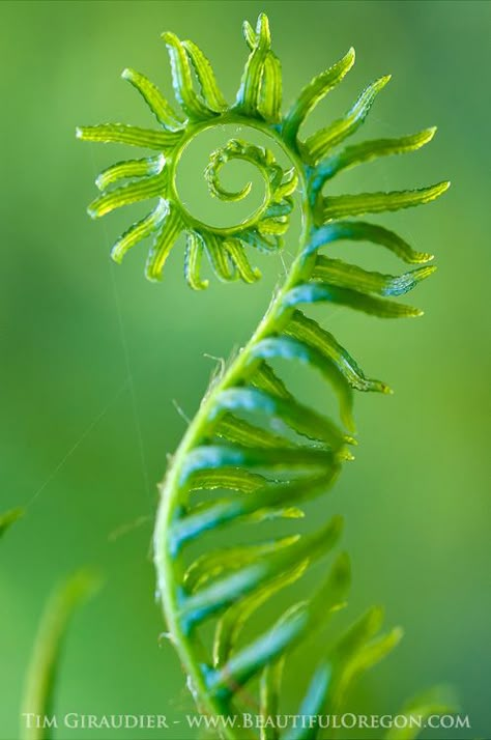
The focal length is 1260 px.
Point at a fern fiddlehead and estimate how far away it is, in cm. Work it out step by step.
Location: (249, 393)
Endpoints: (259, 20), (264, 735)
Span in the image = √((264 - 259)² + (735 - 20)²) = 715 px
Real span ≈ 10.8 cm
Distance from the camera = focal length × real span / span in the image = 1260 × 10.8 / 715 = 19.0 cm
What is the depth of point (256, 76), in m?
0.20
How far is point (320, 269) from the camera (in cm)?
20.0
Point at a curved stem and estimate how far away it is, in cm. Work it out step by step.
Location: (195, 439)
Endpoints: (200, 704), (283, 144)
Span in the image = √((283 - 200)² + (704 - 144)²) = 566 px
Real span ≈ 8.1 cm
Distance from the camera = focal length × real span / span in the image = 1260 × 8.1 / 566 = 18.0 cm
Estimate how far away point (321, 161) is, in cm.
19.6
